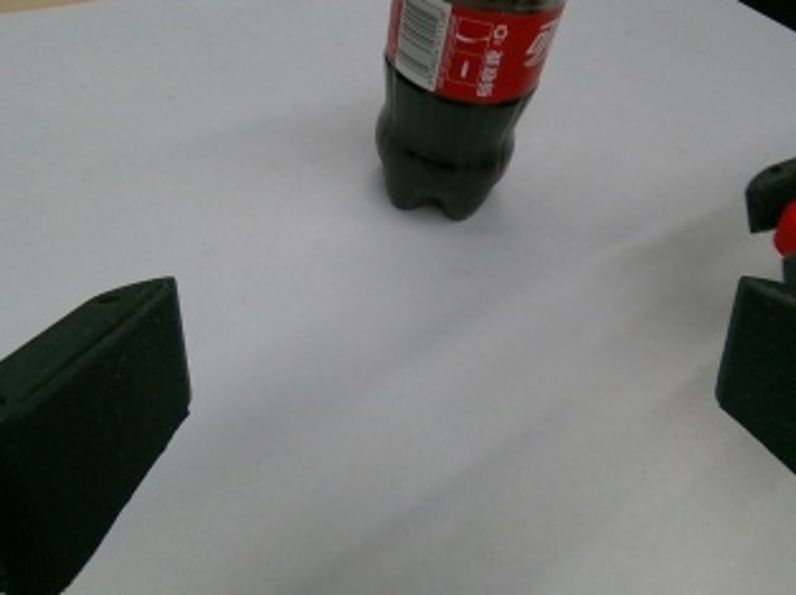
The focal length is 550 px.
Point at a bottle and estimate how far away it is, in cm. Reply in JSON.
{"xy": [470, 39], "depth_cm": 18.0}
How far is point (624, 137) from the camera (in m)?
0.31
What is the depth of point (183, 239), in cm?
22.0
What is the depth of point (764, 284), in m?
0.09
